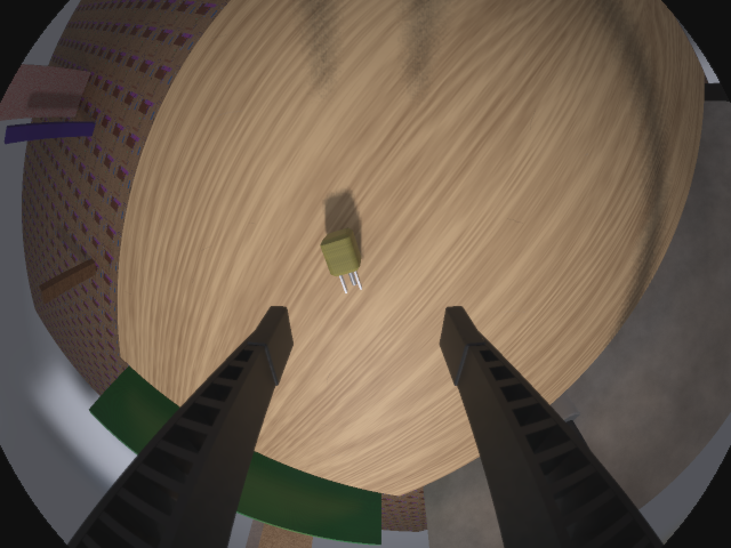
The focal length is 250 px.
**Question:** Calculate the tool-frame translation, excluding approach, that aligns the gripper with pixel (575, 230). In centimeters, please.
**Answer:** 22.4 centimeters to the right, 2.5 centimeters up

**Question:** gripper pushed 6.6 centimeters where it points... still short of pixel (282, 95)? Write 1 for yes and 0 for no.
**Answer:** 1

**Question:** pointing line of jaws within 4 centimeters of the charger
Write 1 for yes and 0 for no.
**Answer:** 1

**Question:** Give the horizontal offset in the image from the fingertips to pixel (282, 95). In centimeters, please.
**Answer:** 7.2 centimeters to the left

**Question:** sideways + vertical offset from gripper axis to pixel (300, 74)
In centimeters, please.
**Answer:** 5.6 centimeters to the left, 15.3 centimeters up

**Question:** Report the depth value at the charger. In centimeters, please.
**Answer:** ~18.7 centimeters

**Question:** Compute the depth of pixel (575, 230) in camera coordinates. In centimeters, please.
**Answer:** ~20.0 centimeters

